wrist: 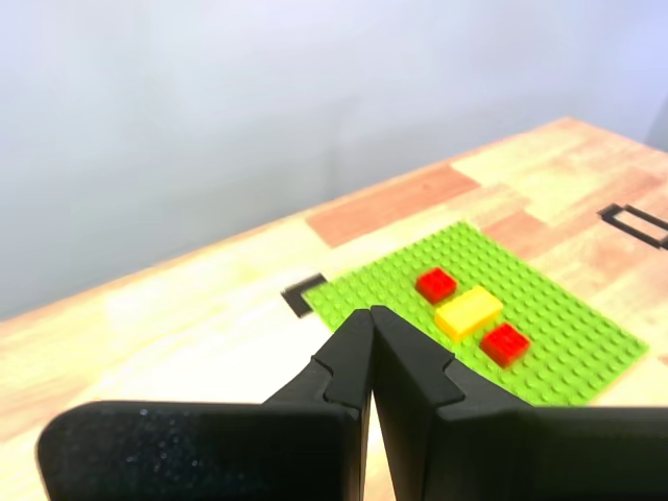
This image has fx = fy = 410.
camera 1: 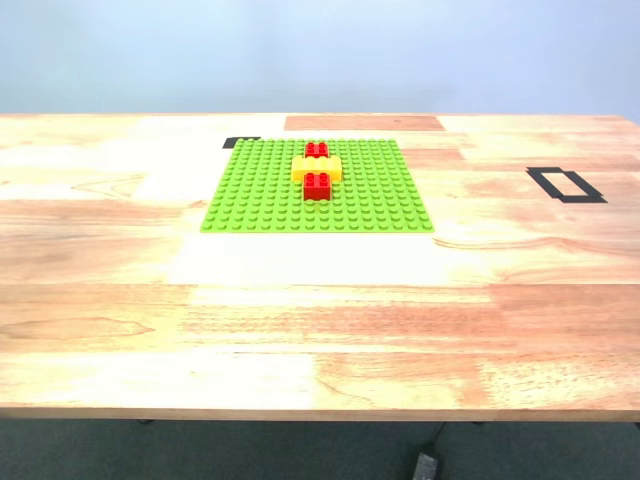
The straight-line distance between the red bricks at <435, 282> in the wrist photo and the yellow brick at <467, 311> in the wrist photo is 0.047m.
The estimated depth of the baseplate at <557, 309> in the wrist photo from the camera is 0.443m.
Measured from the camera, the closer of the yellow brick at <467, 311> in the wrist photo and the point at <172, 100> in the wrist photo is the yellow brick at <467, 311> in the wrist photo.
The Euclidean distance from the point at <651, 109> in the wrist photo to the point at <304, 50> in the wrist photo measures 2.125m.
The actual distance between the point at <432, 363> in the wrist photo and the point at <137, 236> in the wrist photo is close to 1.097m.
